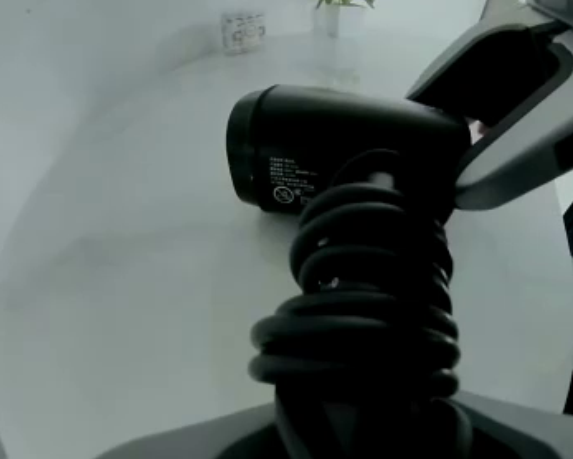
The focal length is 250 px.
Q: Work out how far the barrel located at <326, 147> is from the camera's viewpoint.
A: 126mm
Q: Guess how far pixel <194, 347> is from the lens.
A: 146mm
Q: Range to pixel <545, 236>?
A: 133mm
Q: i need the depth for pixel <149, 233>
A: 198mm
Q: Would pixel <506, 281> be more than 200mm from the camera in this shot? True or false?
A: False
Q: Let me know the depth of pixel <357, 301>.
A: 77mm
